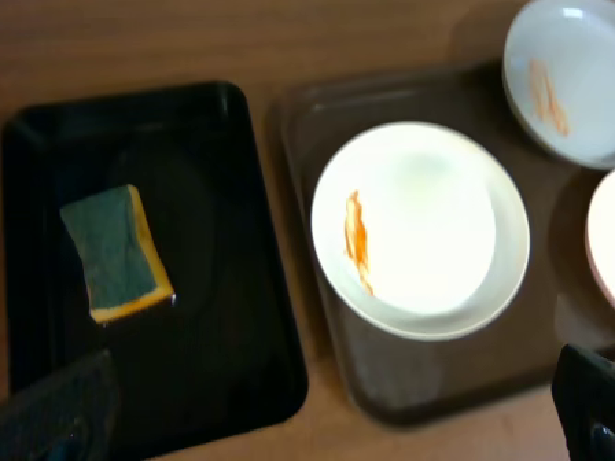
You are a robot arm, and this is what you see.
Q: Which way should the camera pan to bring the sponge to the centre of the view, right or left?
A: Left.
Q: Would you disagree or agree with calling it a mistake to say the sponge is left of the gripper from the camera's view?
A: Disagree.
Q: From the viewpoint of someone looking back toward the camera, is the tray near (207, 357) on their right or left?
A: Right.
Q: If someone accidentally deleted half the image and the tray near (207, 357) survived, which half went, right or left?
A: Right.
